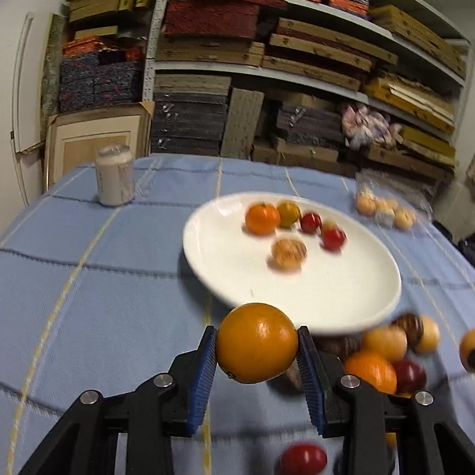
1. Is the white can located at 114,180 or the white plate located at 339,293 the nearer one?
The white plate
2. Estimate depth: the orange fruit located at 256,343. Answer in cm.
Around 10.2 cm
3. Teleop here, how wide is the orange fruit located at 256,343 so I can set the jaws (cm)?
Around 3.7 cm
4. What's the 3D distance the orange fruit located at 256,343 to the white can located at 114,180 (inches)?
Around 13.9 in
